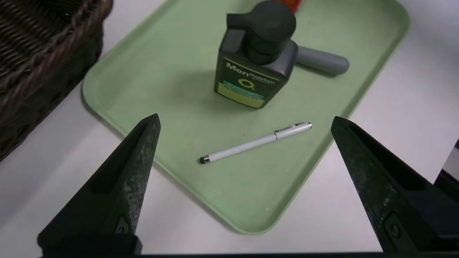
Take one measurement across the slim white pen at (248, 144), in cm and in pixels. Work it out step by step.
Physical span ≈ 14.0 cm
Edges: (199, 161), (311, 124)
Span in pixels = √((311 - 199)² + (161 - 124)²) = 118 px
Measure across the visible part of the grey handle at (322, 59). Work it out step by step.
Physical span ≈ 2.3 cm
Edges: (319, 70), (325, 52)
Span in pixels = √((325 - 319)² + (70 - 52)²) = 19 px
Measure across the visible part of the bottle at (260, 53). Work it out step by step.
Physical span ≈ 6.1 cm
Edges: (220, 44), (294, 61)
Span in pixels = √((294 - 220)² + (61 - 44)²) = 76 px
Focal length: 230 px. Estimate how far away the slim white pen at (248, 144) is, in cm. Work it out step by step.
Depth = focal length × physical span / span in pixels = 230 × 14.0 / 118 = 27.3 cm
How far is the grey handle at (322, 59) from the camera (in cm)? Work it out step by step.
Depth = focal length × physical span / span in pixels = 230 × 2.3 / 19 = 27.8 cm
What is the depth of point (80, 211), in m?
0.067
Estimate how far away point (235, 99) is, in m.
0.270
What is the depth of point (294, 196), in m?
0.259
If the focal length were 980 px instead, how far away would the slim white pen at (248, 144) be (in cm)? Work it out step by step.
Depth = focal length × physical span / span in pixels = 980 × 14.0 / 118 = 116.3 cm
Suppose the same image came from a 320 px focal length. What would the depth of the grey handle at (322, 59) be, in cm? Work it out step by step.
Depth = focal length × physical span / span in pixels = 320 × 2.3 / 19 = 38.7 cm
